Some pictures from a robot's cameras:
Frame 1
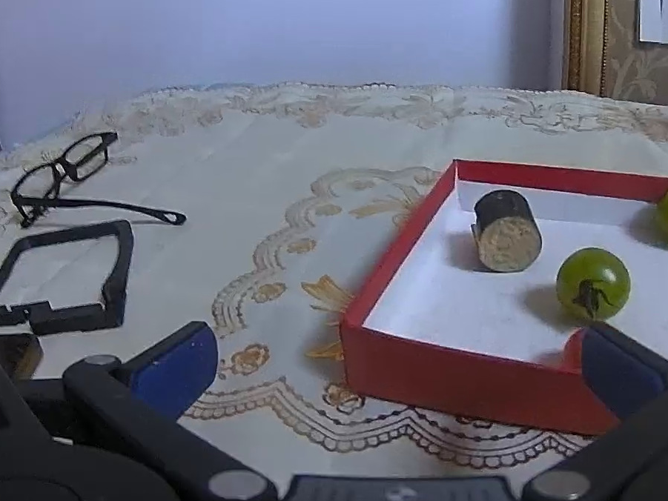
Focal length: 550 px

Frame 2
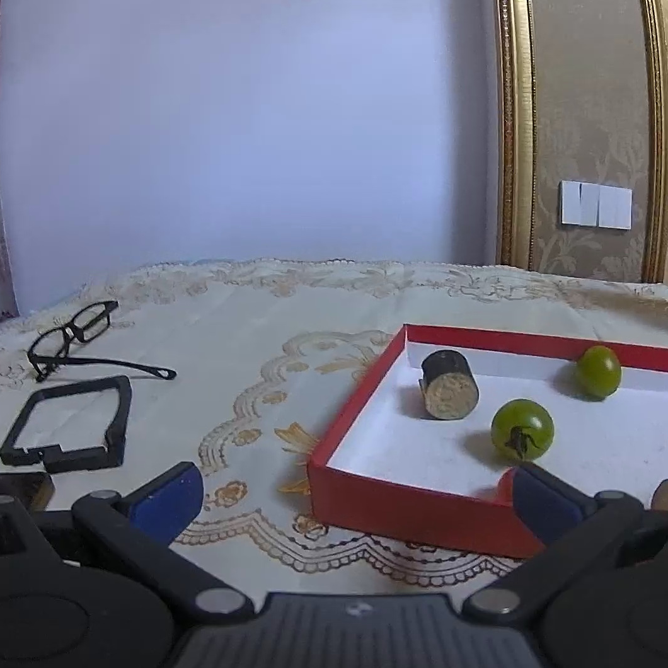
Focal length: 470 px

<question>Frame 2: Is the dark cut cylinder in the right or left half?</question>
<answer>right</answer>
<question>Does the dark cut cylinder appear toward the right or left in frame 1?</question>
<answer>right</answer>
